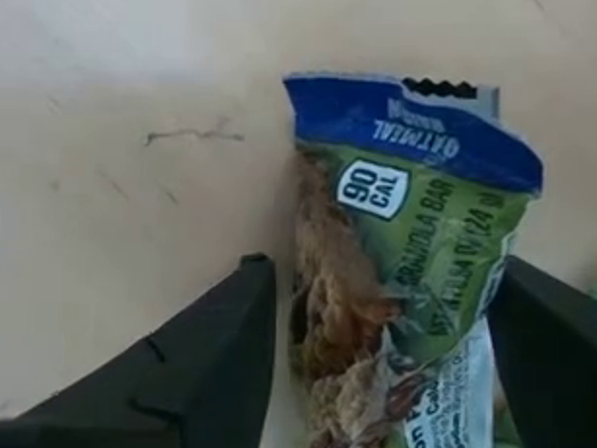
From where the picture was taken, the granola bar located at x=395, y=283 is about 8.9cm away.
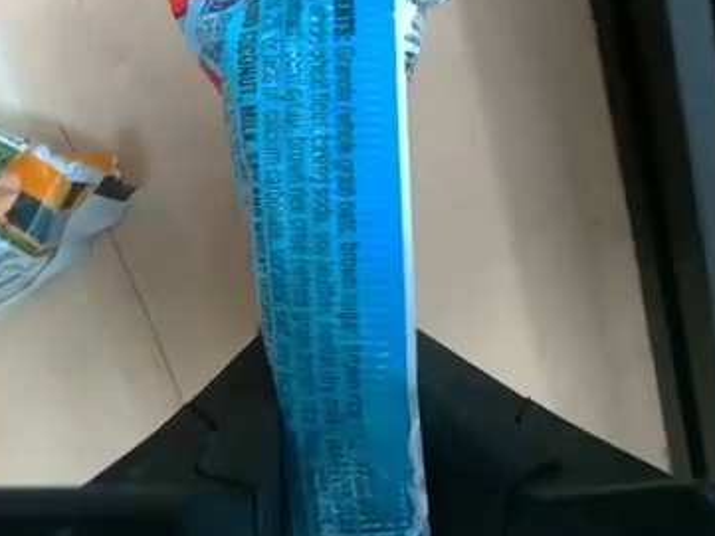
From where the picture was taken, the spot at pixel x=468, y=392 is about 8.1cm away.
